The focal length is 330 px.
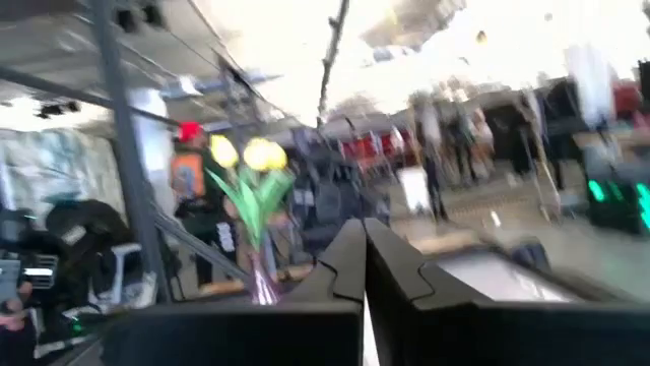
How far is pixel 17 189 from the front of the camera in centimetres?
238.8

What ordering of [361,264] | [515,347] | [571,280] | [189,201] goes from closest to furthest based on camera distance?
[515,347]
[361,264]
[571,280]
[189,201]

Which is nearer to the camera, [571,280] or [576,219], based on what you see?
[571,280]

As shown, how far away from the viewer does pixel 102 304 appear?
2.20 metres

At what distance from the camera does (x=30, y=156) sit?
8.315 feet

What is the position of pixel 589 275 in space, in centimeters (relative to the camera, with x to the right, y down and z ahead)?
(187.0, 65.5, 228.8)

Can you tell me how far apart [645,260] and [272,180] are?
299.6 cm

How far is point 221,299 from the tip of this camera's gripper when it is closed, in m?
0.75

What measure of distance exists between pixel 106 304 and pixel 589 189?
427.0 cm

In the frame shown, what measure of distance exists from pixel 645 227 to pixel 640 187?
0.33 metres

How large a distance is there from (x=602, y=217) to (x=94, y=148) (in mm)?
4856

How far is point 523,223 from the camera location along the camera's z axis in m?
3.78

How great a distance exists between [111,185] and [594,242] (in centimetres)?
445.8

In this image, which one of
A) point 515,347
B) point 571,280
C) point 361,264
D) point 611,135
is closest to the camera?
point 515,347

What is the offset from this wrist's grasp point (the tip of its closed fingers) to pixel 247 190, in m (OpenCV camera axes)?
(-0.146, -0.003, 0.472)

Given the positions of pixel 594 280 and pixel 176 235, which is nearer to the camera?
pixel 176 235

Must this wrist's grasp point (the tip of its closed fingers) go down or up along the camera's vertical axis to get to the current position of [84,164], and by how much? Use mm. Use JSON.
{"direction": "up", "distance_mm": 179}

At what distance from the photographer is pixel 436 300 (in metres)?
0.06

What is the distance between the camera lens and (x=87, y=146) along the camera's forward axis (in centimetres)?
304.2

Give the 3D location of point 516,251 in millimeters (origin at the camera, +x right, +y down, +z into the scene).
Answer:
(390, 141, 661)

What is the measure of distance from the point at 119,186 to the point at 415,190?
12.905 feet

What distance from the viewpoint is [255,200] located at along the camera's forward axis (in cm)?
57.8

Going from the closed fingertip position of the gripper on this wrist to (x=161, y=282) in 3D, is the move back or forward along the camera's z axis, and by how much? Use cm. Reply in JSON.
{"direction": "forward", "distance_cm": 59.6}

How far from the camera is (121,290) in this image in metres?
2.22

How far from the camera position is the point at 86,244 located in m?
2.13

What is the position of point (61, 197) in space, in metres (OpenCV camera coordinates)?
(-2.160, 0.131, 2.676)

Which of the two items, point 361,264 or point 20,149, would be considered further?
point 20,149
